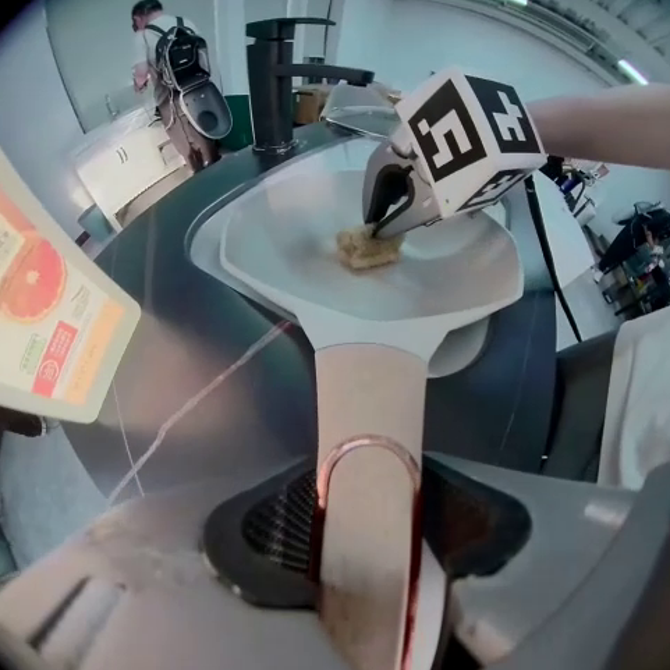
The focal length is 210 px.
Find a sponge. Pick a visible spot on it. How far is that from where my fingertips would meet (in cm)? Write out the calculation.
Where the fingertips would meet: at (370, 444), depth ≈ 11.0 cm
Sponge: at (368, 248), depth ≈ 23.4 cm
Ahead = object depth - fingertip depth = 23.4 - 11.0 = 12.4 cm
Right of the fingertips ≈ 0.6 cm
Down from the fingertips ≈ -17.1 cm
Distance = sqrt(ahead^2 + right^2 + down^2) = sqrt(12.4^2 + 0.6^2 + (-17.1)^2) = 21.1 cm
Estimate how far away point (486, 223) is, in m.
0.20
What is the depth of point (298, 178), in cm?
21.6
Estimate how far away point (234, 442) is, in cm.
10.0
